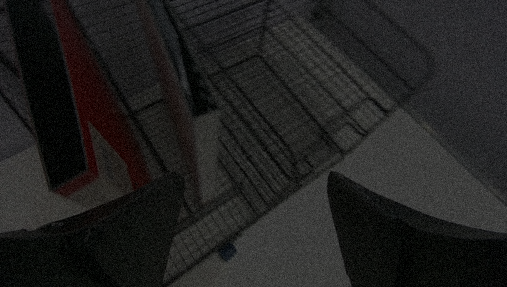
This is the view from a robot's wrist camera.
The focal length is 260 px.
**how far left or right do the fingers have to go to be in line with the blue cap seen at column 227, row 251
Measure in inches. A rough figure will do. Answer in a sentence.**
Seen from the wrist camera, the blue cap seen at column 227, row 251 is offset from the fingertips by 2 inches to the left.

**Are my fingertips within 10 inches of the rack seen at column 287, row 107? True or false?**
false

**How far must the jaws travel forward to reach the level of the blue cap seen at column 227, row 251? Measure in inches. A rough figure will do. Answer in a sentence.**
Ignoring sideways offset, the blue cap seen at column 227, row 251 is ahead of the fingertips along the gripper's axis by 2 inches.

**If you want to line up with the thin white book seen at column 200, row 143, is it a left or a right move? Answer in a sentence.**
Relative to the end effector, the thin white book seen at column 200, row 143 falls on the left.

